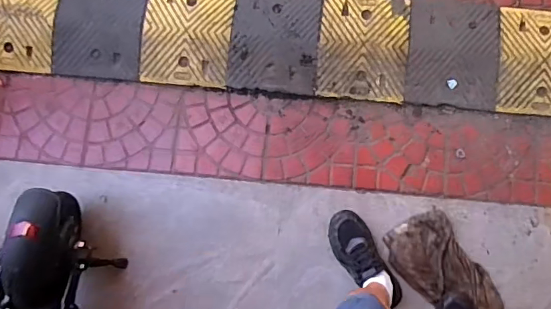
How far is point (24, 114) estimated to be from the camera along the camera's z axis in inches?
54.60

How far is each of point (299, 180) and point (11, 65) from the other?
867 mm

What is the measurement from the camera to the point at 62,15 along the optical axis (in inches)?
53.74

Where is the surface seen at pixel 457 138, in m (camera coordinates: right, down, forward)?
(0.499, -0.042, 1.194)

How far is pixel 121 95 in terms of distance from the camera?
135.2cm

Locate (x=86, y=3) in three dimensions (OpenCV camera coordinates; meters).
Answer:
(-0.521, -0.429, 1.363)

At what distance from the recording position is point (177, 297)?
1.317 m

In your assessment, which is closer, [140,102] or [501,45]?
[501,45]

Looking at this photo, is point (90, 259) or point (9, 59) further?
point (9, 59)

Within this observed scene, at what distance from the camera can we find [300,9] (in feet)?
4.133

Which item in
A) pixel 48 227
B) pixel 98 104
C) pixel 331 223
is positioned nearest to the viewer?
pixel 48 227

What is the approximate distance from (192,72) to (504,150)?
88.5 cm

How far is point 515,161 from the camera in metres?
1.165

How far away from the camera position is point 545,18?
3.759ft

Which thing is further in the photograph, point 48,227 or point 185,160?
point 185,160

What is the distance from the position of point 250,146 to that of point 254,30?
1.052ft

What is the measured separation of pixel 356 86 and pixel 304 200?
342 mm

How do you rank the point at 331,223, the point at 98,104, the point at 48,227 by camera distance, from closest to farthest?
1. the point at 48,227
2. the point at 331,223
3. the point at 98,104

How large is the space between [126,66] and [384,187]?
0.788m

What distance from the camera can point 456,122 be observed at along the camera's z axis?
119.3cm

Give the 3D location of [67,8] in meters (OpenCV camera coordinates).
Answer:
(-0.574, -0.415, 1.370)

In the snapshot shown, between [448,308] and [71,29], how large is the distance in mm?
1273

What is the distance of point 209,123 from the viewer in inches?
51.46
